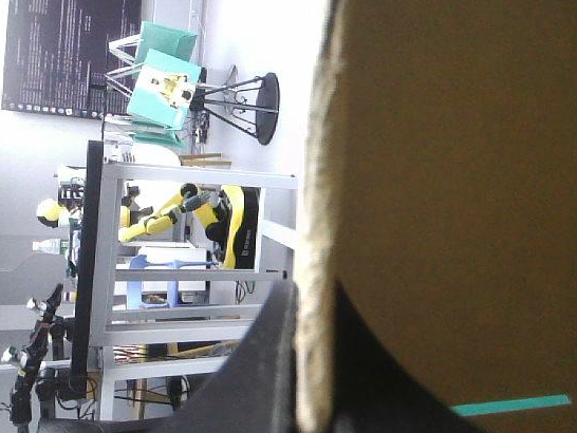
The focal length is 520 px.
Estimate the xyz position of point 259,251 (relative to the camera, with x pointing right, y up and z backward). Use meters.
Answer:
(-0.161, -0.196, -2.932)

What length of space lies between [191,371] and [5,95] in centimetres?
388.3

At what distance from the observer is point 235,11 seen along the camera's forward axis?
4.037m

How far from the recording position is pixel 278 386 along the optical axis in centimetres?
7.7

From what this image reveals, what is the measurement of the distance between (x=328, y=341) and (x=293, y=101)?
291.6 cm

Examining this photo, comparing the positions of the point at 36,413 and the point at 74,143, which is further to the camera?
the point at 74,143

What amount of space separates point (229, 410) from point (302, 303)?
1.37 inches

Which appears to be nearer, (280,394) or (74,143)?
(280,394)

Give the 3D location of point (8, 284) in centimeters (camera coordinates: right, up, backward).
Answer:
(-251.8, -60.7, -489.4)

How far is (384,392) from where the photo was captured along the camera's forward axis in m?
0.075

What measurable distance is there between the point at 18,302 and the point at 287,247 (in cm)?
330.7

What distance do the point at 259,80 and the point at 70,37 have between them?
7.862ft

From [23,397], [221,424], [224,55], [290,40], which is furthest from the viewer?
[224,55]

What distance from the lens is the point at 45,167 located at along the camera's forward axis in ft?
16.023

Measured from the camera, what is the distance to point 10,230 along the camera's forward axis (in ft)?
15.892

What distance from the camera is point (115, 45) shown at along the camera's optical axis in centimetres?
337.8

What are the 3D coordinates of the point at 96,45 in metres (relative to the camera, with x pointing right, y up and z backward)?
(-1.795, 1.605, -4.887)

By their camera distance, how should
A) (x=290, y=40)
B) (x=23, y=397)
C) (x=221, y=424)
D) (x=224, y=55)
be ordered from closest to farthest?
(x=221, y=424) < (x=23, y=397) < (x=290, y=40) < (x=224, y=55)

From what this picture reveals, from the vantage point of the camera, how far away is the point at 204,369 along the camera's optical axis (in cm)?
202.2

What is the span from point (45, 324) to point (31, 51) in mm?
3475

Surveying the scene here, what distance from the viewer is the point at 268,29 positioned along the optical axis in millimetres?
3306

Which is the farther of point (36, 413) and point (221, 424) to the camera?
point (36, 413)

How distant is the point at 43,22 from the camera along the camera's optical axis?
186.28 inches
